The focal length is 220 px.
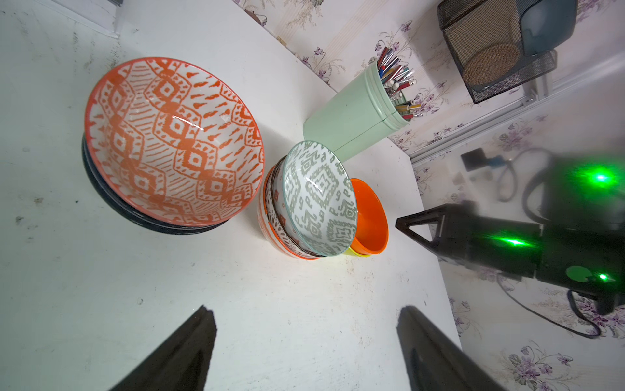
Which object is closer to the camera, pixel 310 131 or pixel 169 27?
pixel 169 27

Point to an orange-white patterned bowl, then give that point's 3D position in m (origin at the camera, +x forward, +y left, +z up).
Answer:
(169, 141), at (0.190, 0.121, 0.041)

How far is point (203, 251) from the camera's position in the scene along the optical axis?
0.726ft

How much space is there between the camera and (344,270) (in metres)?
0.36

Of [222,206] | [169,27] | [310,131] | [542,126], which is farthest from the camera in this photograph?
[542,126]

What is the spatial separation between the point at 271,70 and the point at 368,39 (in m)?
0.27

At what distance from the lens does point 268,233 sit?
0.773 feet

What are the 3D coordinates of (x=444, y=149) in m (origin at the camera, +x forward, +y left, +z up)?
(0.836, -0.516, 0.153)

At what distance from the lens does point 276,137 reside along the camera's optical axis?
0.35 m

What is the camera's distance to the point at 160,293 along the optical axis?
18.7 centimetres

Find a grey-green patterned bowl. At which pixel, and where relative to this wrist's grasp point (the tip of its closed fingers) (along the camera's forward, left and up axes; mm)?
[320, 197], offset (200, -15, 44)

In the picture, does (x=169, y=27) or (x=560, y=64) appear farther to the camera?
(x=560, y=64)

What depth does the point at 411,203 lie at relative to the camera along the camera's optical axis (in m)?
0.68

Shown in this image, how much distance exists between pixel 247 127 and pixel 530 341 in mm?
843

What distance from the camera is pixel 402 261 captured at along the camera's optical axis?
0.50m

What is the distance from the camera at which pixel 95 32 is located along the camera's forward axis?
220mm

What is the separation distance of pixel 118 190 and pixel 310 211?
0.20m

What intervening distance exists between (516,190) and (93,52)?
0.96 metres

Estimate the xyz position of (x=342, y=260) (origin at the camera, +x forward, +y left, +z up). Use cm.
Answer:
(36.1, -5.5, -10.5)
